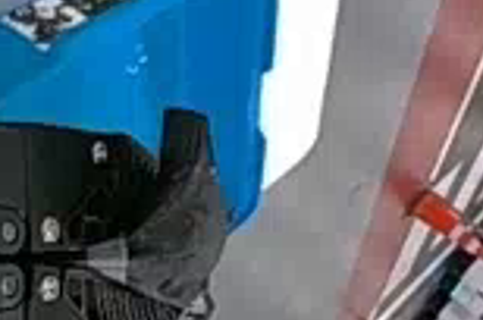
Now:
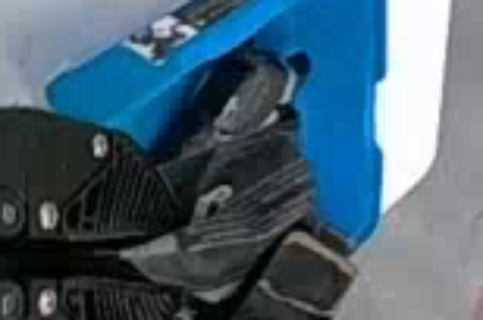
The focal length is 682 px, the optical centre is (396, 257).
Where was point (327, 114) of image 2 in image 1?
[213, 98]
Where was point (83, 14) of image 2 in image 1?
out of view
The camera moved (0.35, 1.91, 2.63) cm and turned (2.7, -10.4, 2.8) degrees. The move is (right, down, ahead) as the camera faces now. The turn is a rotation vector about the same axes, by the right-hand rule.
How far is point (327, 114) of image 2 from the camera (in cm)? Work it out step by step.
Same point in image 1: (213, 98)
Lens distortion: small
Corrected for the turn = (213, 98) rotated by (-2.7, 10.4, -2.8) degrees = (336, 142)
Parallax in y = 142 - 114 = 28 px
Pixels from centre = 142 - 257 = -115 px
Depth = (focal length * move down - pixels from centre * move ahead) / parallax = (682 * 1.91 - (-115) * 2.63) / 28 = (1302.62 - (-302.45)) / 28 = 1605.07 / 28 = 57.3 cm
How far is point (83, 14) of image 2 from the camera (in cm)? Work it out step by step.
Same point in image 1: out of view, so can't triangulate
Depth ~ 37.4 cm
